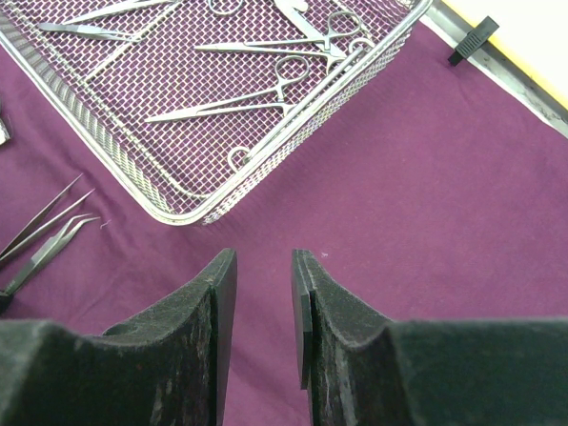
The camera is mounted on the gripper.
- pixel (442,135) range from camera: 30 centimeters.
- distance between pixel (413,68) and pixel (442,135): 6 centimeters.
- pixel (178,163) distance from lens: 31 centimeters.
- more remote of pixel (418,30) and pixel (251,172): Pixel (418,30).
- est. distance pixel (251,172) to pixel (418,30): 21 centimeters.
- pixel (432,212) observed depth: 30 centimeters.
